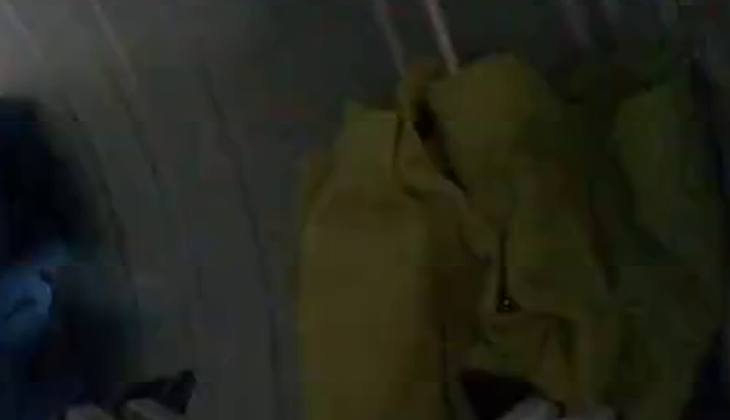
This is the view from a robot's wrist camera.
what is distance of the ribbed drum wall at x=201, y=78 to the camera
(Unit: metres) 0.248 m.
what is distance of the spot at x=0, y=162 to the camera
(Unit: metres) 0.267 m.
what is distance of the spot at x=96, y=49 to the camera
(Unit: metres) 0.252 m.
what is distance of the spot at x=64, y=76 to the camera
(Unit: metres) 0.260 m.
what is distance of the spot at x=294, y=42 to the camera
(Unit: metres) 0.236 m.
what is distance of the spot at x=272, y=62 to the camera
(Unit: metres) 0.240 m.
